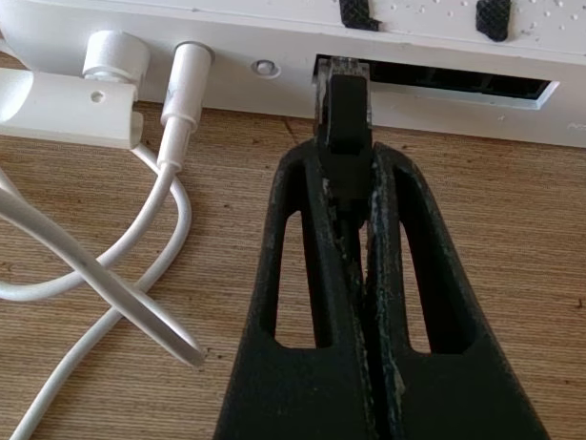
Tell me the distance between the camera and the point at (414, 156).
15.9 cm

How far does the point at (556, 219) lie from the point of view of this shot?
15.5 cm

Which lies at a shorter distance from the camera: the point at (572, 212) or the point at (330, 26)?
The point at (330, 26)

